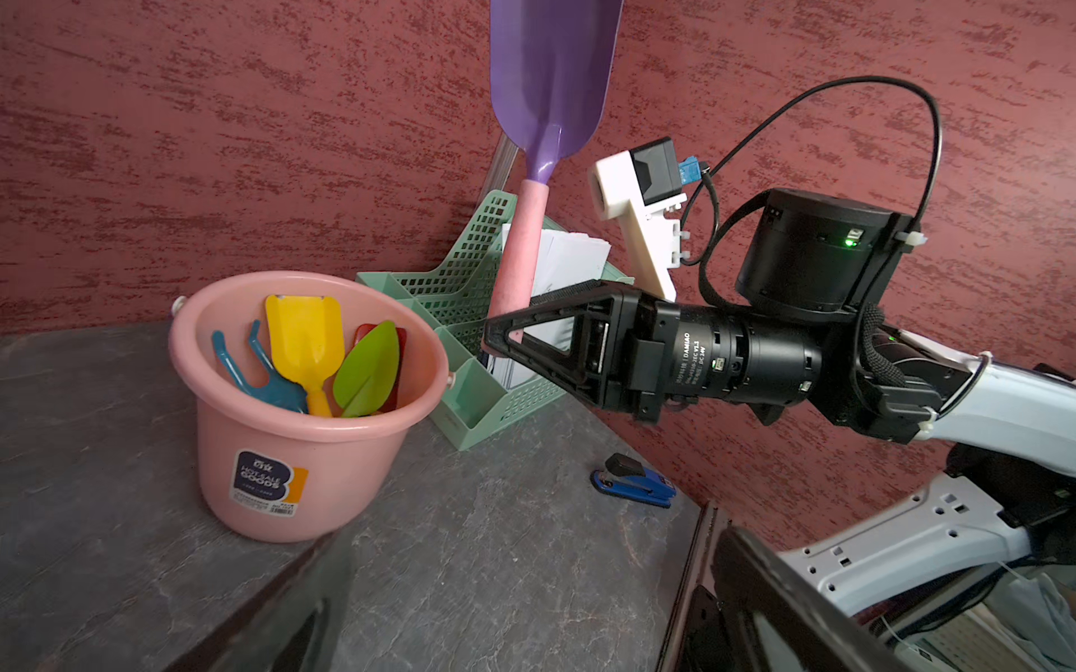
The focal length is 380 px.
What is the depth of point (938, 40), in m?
0.495
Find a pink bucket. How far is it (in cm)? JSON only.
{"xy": [293, 472], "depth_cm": 29.8}
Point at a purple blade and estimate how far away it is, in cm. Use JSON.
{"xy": [551, 38], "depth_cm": 19.9}
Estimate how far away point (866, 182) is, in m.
0.552
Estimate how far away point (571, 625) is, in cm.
42.7
